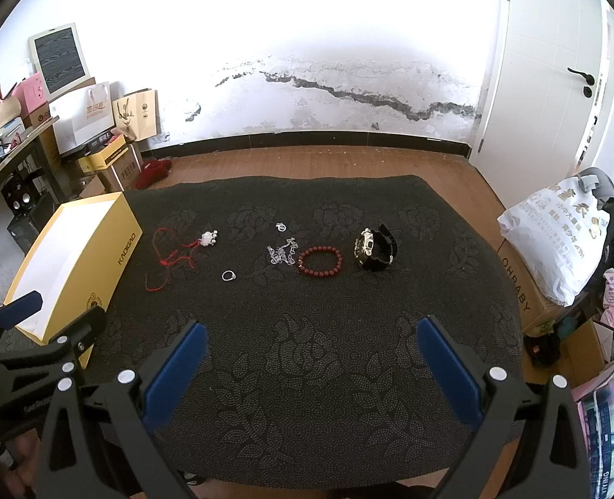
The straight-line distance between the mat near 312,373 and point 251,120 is 63.0 inches.
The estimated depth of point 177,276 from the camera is 15.1 inches.
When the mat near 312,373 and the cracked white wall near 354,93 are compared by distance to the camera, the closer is the mat.
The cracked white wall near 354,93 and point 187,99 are 42.4 inches apart.
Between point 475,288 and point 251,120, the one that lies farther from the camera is point 251,120.
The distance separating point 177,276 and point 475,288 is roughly 19.3 inches.
